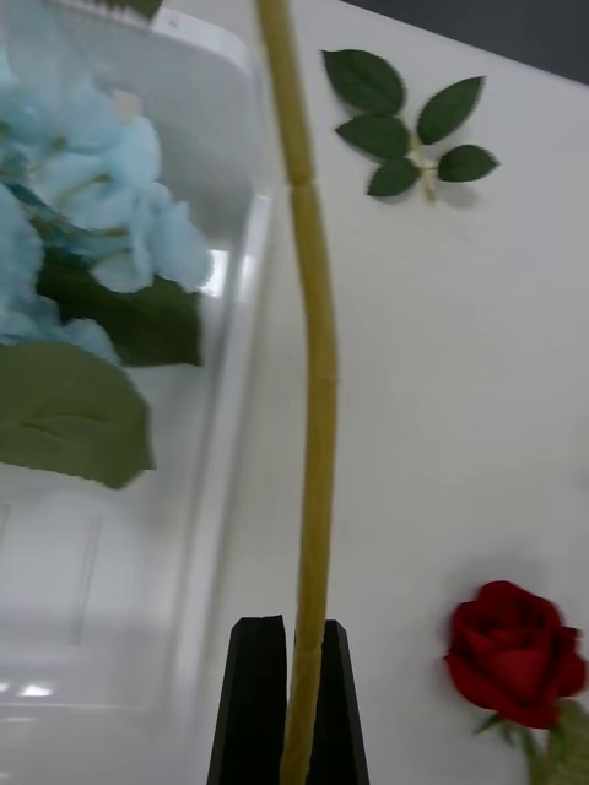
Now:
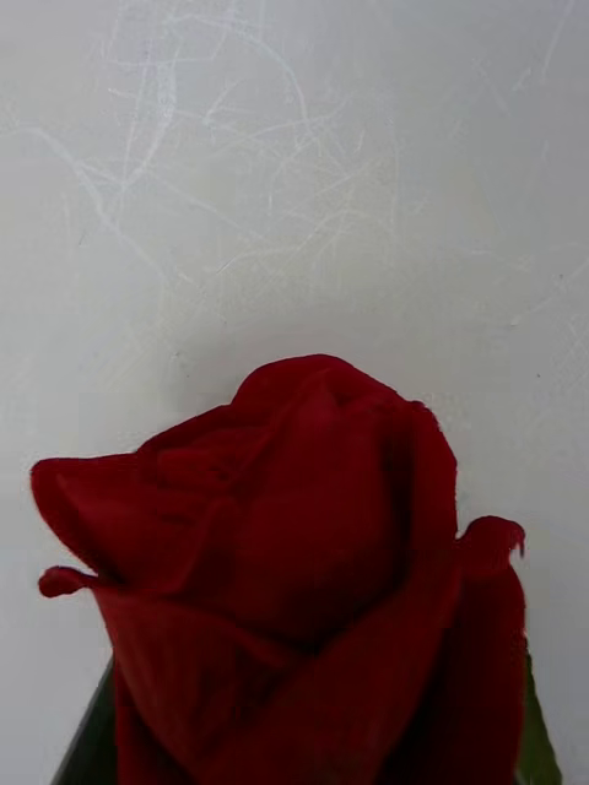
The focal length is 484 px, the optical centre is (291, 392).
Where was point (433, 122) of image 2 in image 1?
[477, 494]
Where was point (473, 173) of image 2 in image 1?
[487, 511]
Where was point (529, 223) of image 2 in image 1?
[502, 527]
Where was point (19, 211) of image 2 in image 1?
[351, 514]
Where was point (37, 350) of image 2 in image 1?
[354, 564]
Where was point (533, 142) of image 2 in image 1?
[503, 502]
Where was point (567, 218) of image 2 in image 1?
[512, 526]
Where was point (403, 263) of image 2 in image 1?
[467, 538]
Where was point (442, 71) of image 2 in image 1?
[480, 478]
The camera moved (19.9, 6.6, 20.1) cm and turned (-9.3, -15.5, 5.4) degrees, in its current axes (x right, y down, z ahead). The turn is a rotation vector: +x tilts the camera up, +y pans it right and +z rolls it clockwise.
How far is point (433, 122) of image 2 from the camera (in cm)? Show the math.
In image 1: (477, 494)
Lens distortion: small
With the camera's turn undone = (477, 494) rotated by (9.3, 15.5, -5.4) degrees = (650, 396)
Shift in y = 396 − 122 = 274 px
Pixels from centre = 396 − 392 = 4 px
Depth = (focal length × move down − pixels from centre × move ahead) ÷ shift = (484 × 6.6 − 4 × 20.1) ÷ 274 = (3194.4 − 80.4) ÷ 274 = 3114 ÷ 274 = 11.4 cm
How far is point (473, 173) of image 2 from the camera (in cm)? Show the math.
In image 1: (487, 511)
Lens distortion: small
With the camera's turn undone = (487, 511) rotated by (9.3, 15.5, -5.4) degrees = (664, 415)
Shift in y = 415 − 173 = 242 px
Pixels from centre = 415 − 392 = 23 px
Depth = (focal length × move down − pixels from centre × move ahead) ÷ shift = (484 × 6.6 − 23 × 20.1) ÷ 242 = (3194.4 − 462.3) ÷ 242 = 2732.1 ÷ 242 = 11.3 cm
